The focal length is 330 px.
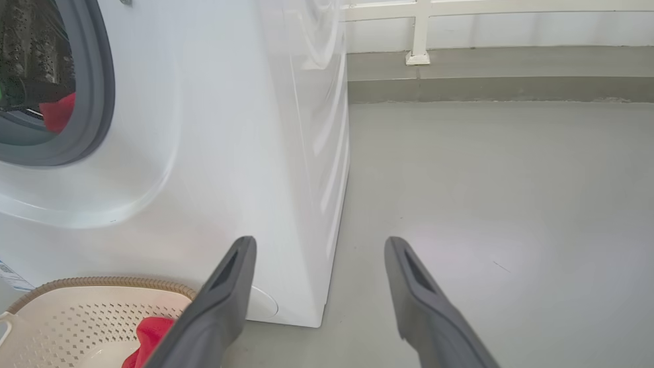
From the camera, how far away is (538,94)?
1.000 m

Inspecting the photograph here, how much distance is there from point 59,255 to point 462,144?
88.3cm

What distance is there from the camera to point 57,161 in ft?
1.121

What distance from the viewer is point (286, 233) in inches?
13.24

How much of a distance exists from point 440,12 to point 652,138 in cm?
64.7

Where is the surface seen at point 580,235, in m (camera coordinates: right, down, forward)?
(0.465, 0.096, 0.603)

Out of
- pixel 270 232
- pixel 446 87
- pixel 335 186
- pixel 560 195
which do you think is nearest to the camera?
pixel 270 232

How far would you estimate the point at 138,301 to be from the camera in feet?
1.394

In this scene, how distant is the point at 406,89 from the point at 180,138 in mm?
893

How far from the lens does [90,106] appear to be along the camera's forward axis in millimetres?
290

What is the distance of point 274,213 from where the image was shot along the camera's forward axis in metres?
0.320

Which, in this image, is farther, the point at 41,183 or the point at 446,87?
the point at 446,87

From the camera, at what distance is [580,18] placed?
1.087 m

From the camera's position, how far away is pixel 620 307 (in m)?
0.484

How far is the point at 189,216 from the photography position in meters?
0.340

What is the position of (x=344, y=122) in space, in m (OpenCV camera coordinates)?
(0.035, -0.124, 0.694)

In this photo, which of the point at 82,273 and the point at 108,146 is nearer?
the point at 108,146

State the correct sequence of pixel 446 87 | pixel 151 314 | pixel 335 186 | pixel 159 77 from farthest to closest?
pixel 446 87 > pixel 335 186 > pixel 151 314 > pixel 159 77

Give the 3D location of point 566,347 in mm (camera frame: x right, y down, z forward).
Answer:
(338, 230, 443)

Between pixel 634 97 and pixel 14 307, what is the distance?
1468mm

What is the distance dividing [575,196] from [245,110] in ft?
2.376

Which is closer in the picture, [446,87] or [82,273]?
[82,273]

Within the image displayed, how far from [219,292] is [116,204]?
0.367 meters
